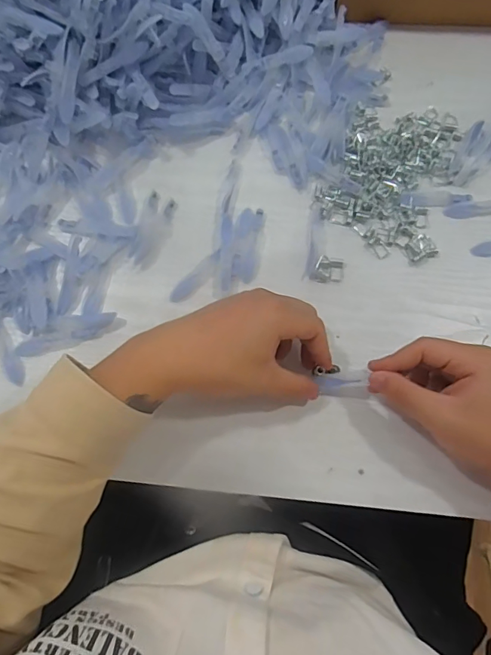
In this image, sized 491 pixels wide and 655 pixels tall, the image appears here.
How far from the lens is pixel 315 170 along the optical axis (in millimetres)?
467

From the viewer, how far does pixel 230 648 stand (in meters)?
0.329

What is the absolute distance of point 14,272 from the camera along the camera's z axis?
42.9 centimetres

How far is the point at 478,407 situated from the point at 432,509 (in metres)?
0.110

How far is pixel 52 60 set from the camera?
1.416ft

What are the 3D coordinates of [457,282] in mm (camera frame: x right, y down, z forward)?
(207, -44, 436)

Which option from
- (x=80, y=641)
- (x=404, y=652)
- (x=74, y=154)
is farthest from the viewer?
(x=74, y=154)

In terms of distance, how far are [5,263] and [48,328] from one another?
77mm

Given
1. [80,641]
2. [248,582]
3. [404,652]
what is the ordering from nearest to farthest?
[80,641] < [404,652] < [248,582]

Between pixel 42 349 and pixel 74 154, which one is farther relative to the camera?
pixel 74 154

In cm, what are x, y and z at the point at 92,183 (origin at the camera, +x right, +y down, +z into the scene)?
(-15.8, -14.9, 46.9)

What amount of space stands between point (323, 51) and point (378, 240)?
8.62 inches

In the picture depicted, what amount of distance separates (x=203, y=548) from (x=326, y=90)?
0.472 m

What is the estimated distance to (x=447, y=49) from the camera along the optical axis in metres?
0.512

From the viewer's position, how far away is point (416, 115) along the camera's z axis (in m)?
0.483

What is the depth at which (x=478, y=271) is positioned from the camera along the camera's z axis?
43.8 centimetres

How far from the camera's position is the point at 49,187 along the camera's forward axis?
0.468 meters

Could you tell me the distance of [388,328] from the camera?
42.9 cm

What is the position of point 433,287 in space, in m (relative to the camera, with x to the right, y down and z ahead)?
(0.184, -0.039, 0.437)

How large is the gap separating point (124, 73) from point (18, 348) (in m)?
0.289

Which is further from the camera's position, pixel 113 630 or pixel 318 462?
pixel 318 462

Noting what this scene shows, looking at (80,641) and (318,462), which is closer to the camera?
(80,641)

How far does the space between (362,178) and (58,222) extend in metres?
0.312
